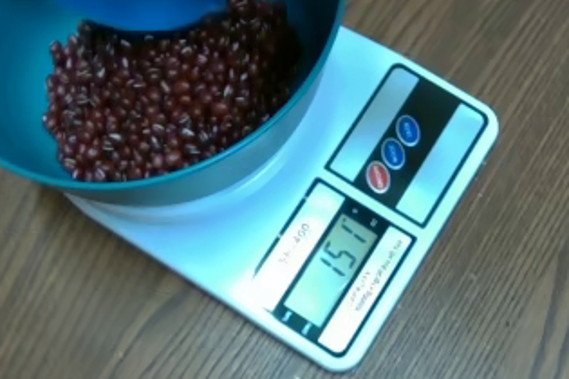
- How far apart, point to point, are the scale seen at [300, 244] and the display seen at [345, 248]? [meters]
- 0.021 m
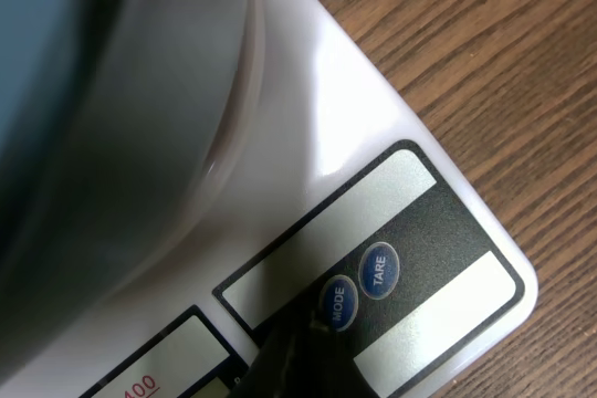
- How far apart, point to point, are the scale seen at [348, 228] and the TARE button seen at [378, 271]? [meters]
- 0.014 m
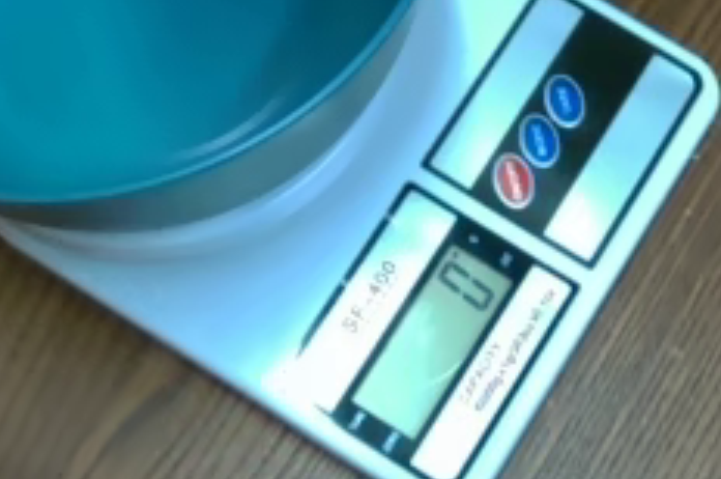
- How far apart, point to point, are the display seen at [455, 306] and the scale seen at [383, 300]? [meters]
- 0.020 m
